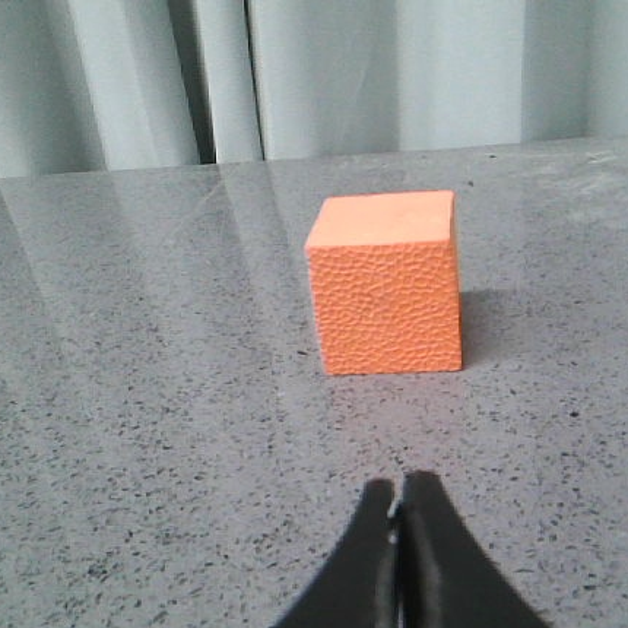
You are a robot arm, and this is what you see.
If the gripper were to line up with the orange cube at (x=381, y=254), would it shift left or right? Left, that's it.
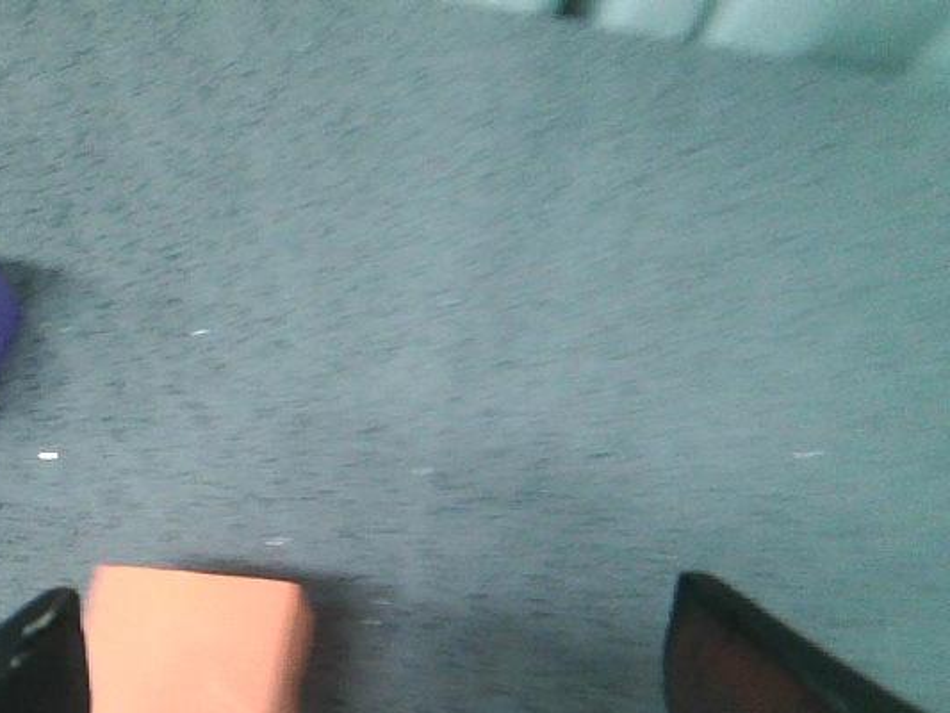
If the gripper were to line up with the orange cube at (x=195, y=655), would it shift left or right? Left, that's it.
